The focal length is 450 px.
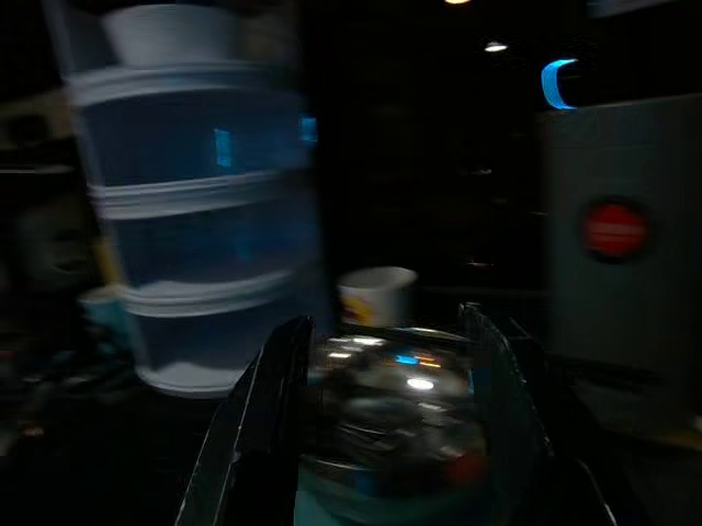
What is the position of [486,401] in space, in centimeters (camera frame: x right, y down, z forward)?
(2.9, 3.1, 9.4)

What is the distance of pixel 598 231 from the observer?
31.5 centimetres

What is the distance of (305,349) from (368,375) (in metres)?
0.25

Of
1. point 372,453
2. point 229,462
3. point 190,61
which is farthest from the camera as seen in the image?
point 190,61

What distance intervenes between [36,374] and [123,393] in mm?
137

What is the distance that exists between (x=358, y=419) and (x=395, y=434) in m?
0.03

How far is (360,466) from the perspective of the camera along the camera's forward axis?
0.24 metres

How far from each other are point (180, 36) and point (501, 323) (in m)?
0.42

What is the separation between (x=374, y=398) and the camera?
32.3 cm

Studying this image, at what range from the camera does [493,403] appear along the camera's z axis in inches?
3.55

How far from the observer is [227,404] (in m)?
0.08

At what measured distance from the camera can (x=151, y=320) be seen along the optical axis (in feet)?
1.59

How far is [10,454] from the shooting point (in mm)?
385

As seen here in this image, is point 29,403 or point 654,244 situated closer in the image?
point 654,244

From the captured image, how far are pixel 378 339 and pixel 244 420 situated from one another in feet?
0.93

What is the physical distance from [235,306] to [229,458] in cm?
39.9

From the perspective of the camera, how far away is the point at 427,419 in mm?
294

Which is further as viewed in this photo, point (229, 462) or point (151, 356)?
point (151, 356)

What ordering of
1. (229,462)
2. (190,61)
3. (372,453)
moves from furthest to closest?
(190,61)
(372,453)
(229,462)

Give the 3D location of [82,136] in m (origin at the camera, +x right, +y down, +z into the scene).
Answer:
(-0.258, -0.115, 0.421)

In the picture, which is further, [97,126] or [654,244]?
[97,126]

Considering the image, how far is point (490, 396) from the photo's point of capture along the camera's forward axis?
9.1 centimetres

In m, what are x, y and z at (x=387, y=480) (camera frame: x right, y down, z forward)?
(0.019, 0.118, 0.232)
